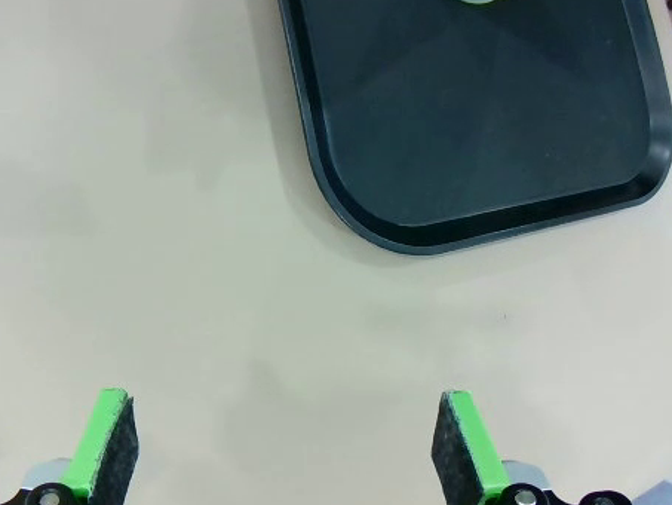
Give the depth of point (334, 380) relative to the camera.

about 0.280 metres

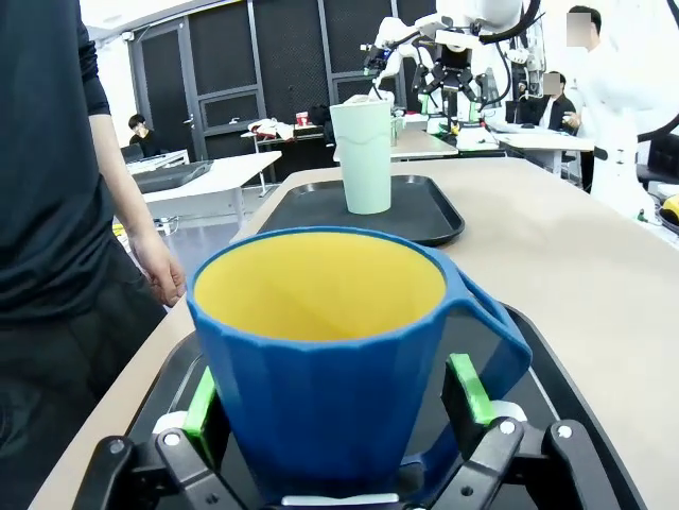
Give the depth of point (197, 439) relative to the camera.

about 0.093 metres

